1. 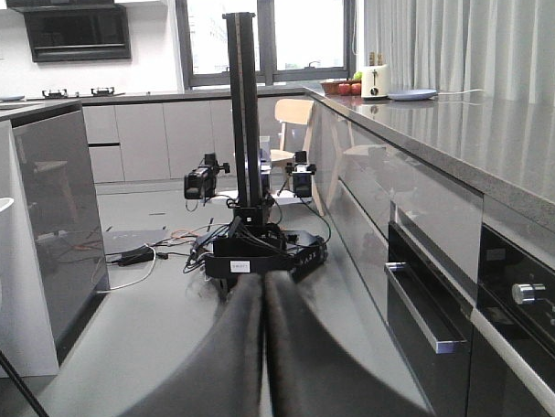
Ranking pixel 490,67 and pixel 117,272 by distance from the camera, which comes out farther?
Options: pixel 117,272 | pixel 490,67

pixel 117,272

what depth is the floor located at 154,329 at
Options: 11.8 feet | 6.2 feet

6.2 feet

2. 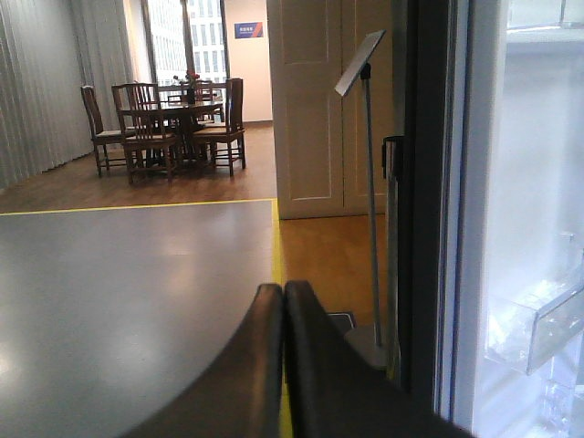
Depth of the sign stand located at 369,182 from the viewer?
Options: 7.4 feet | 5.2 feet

5.2 feet

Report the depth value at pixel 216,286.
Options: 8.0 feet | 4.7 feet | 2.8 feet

8.0 feet

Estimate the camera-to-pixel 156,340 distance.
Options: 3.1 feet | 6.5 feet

6.5 feet

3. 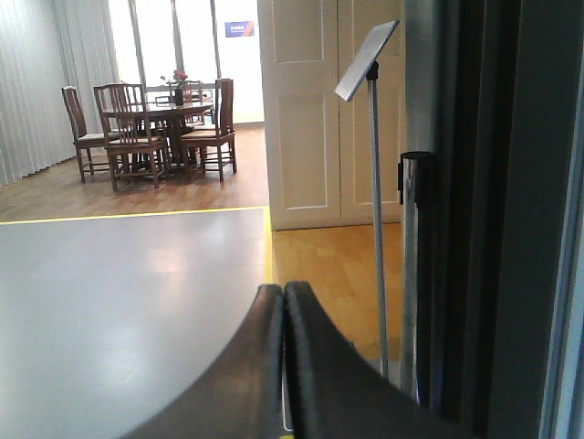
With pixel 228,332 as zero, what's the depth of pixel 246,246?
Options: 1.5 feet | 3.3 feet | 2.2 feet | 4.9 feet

3.3 feet

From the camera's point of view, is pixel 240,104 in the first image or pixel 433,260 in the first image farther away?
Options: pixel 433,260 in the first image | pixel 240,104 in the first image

pixel 240,104 in the first image

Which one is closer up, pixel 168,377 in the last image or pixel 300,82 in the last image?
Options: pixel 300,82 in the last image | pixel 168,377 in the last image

pixel 168,377 in the last image

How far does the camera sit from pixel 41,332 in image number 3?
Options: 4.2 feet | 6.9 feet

6.9 feet

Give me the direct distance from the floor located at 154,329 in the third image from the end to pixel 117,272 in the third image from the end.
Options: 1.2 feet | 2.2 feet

2.2 feet

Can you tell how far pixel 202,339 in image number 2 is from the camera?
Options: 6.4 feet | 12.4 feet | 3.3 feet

6.4 feet

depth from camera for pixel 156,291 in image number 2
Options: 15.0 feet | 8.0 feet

8.0 feet

